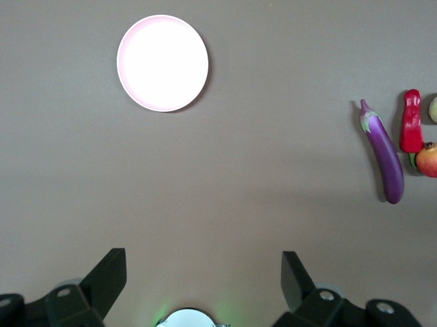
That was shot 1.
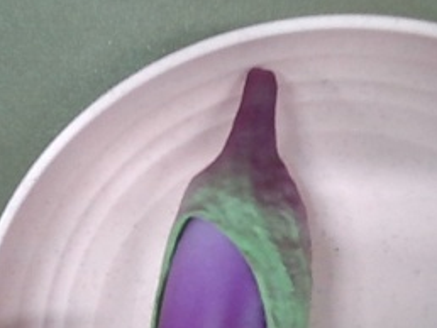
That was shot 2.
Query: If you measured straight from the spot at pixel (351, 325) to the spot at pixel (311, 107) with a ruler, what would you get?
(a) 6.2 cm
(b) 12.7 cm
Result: (a)
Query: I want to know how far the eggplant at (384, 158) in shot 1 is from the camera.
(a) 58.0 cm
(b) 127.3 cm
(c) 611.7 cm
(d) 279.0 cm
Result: (a)
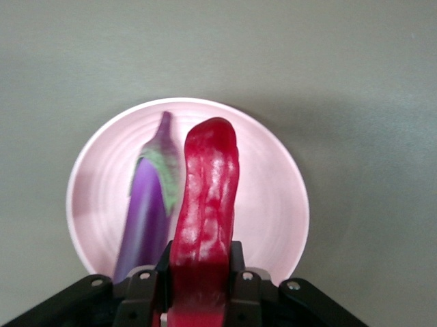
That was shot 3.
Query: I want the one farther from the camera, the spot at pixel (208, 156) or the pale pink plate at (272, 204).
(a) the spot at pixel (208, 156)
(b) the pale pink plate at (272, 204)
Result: (b)
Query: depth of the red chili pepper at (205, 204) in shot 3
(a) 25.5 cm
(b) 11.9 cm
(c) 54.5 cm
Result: (b)
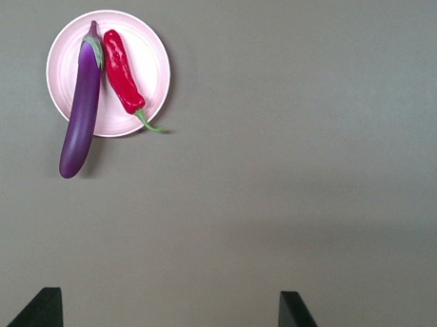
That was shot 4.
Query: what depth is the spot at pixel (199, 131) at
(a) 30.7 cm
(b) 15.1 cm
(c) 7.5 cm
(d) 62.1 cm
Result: (d)
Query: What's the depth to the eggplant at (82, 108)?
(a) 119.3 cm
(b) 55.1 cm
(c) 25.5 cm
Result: (b)
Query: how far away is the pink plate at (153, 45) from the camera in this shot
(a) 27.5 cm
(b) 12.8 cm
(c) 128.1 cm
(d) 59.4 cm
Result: (d)
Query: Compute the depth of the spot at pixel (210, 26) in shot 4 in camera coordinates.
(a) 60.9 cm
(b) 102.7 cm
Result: (a)
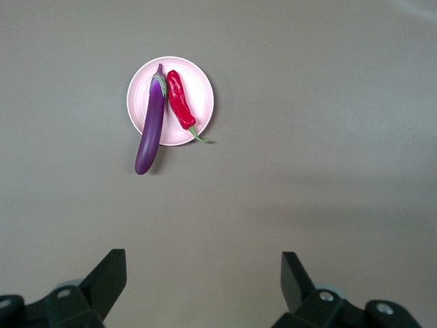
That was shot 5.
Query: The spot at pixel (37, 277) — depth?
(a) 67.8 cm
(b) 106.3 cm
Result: (a)
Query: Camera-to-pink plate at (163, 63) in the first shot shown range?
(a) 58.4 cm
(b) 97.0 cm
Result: (a)
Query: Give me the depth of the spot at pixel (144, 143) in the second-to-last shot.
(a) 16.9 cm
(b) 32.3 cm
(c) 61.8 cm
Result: (c)
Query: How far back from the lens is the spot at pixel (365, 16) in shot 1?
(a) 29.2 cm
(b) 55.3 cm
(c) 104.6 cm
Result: (b)
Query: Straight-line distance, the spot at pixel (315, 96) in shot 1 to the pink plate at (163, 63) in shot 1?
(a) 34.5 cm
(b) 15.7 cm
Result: (a)
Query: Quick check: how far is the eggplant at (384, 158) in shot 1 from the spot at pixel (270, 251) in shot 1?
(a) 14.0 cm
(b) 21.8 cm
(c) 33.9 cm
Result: (c)
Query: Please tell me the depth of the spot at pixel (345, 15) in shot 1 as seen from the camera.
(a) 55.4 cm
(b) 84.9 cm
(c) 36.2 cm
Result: (a)
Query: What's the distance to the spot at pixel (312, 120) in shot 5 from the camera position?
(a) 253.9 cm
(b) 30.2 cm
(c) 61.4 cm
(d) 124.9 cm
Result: (c)
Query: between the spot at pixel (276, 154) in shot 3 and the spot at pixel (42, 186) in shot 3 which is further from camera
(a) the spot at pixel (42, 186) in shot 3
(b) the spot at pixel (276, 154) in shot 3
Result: (a)
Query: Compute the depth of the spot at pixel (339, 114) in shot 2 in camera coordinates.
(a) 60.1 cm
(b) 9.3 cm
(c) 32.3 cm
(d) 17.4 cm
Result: (d)
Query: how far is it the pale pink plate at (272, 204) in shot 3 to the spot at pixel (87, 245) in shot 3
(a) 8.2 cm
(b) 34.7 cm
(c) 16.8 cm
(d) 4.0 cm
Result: (c)
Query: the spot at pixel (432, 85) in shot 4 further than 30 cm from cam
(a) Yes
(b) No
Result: (a)
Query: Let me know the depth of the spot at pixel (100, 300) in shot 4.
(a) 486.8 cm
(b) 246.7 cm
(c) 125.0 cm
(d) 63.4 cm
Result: (d)
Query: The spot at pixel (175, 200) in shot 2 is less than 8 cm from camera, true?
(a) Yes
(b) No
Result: (b)
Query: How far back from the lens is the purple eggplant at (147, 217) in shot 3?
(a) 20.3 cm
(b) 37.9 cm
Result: (a)
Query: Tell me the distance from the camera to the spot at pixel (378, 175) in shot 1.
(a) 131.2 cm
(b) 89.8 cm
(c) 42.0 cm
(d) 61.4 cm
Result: (d)
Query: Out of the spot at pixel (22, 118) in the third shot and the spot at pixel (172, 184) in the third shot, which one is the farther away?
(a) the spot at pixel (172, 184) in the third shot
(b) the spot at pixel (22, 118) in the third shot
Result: (b)
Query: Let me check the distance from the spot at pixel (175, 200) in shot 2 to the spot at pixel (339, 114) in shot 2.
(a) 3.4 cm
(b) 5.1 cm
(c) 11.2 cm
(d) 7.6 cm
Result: (b)
